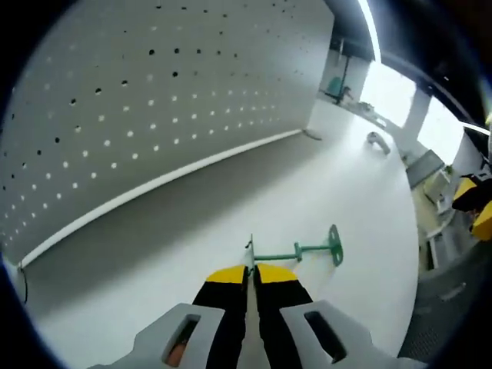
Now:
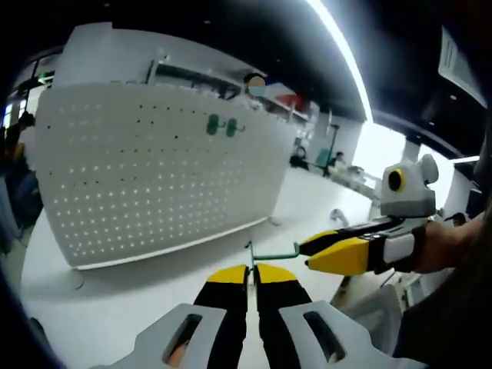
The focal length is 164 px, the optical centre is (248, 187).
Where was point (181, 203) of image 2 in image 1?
[151, 65]
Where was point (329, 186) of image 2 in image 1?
[349, 113]
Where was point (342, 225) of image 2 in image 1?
[382, 153]
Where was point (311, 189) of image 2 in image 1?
[333, 112]
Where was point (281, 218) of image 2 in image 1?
[320, 132]
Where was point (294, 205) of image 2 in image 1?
[324, 122]
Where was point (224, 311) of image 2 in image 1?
on the gripper
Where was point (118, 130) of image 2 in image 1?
out of view
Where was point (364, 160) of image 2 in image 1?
[372, 99]
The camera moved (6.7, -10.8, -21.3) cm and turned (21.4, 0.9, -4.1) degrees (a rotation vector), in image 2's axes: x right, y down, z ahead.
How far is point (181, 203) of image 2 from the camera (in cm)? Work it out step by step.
Same point in image 1: (151, 65)
Lens distortion: too large to triangulate
Depth by eye ~ 34.2 cm
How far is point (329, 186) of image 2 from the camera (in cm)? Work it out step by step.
Same point in image 1: (349, 113)
Lens distortion: too large to triangulate
Depth by eye ~ 149.7 cm
